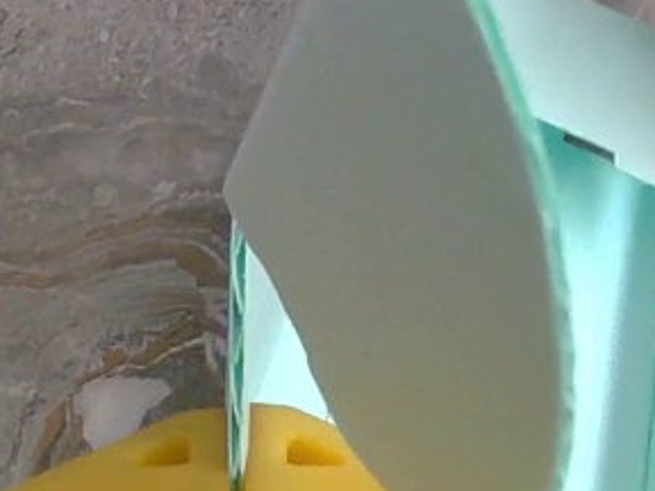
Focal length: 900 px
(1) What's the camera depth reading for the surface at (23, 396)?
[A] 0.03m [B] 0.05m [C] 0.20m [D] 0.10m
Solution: [C]
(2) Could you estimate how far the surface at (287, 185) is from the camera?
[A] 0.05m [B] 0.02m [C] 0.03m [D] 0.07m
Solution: [D]
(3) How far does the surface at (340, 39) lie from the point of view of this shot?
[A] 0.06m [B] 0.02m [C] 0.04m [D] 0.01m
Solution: [A]
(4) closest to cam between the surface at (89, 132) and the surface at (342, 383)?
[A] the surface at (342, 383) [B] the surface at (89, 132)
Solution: [A]
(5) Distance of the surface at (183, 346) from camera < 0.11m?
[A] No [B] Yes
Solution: [A]
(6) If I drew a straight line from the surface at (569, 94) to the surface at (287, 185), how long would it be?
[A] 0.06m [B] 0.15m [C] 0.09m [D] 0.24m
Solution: [B]
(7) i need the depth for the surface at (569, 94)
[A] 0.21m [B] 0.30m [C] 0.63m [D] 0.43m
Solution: [A]
